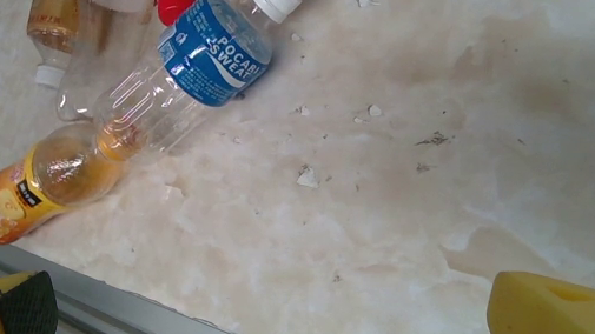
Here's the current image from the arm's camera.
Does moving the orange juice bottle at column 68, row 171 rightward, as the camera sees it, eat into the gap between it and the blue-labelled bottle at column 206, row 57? Yes.
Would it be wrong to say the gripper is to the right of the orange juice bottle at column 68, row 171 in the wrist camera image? No.
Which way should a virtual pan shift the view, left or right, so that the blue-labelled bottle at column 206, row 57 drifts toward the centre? Left.
